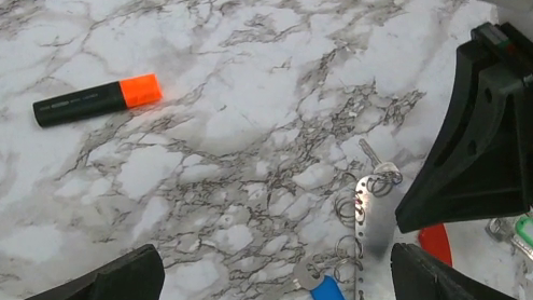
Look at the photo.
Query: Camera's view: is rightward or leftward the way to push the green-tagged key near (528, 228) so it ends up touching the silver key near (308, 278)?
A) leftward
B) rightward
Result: A
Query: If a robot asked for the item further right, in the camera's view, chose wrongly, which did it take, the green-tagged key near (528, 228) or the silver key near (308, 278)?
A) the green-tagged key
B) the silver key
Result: B
